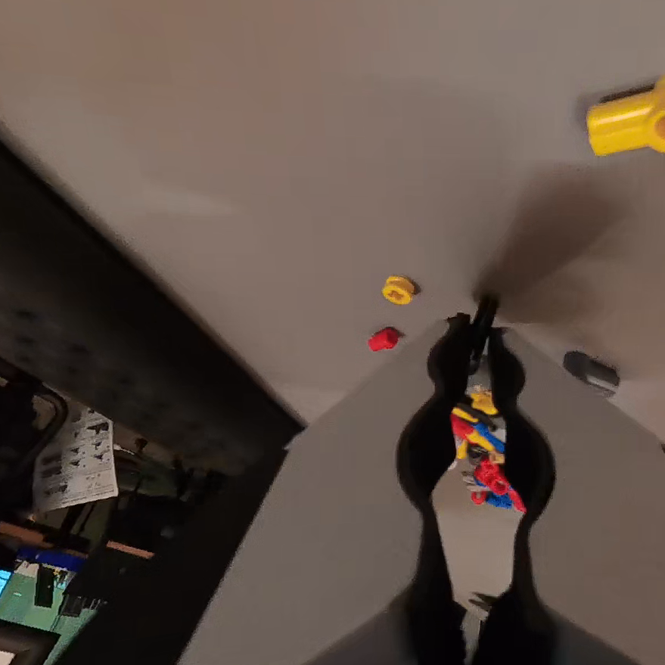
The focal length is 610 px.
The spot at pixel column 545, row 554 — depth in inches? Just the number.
2.8
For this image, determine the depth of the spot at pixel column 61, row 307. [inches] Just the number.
8.1
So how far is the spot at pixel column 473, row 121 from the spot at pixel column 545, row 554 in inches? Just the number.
2.9
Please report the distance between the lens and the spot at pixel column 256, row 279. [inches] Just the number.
7.3
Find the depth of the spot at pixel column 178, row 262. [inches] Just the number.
7.7
